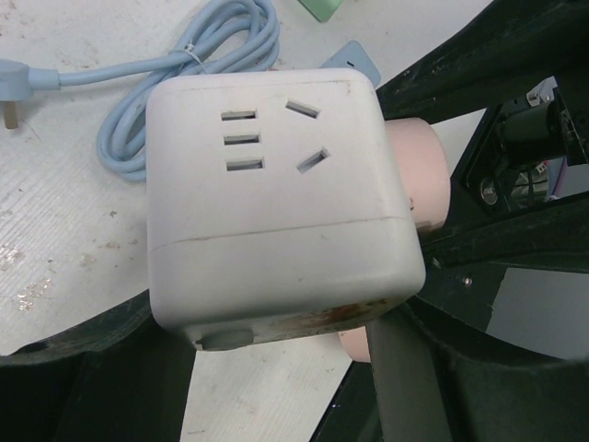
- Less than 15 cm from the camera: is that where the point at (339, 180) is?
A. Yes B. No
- A.
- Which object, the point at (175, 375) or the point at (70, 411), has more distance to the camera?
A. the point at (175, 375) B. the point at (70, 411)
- A.
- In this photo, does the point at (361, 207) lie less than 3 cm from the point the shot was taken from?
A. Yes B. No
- B.
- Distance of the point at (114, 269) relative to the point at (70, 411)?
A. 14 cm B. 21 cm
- B.
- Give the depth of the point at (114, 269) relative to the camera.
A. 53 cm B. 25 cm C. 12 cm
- B.
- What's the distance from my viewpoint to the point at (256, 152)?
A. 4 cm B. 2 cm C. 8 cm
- C.
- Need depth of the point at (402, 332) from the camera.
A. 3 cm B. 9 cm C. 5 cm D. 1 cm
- B.
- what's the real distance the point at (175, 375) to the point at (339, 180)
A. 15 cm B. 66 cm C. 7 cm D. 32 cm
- C.
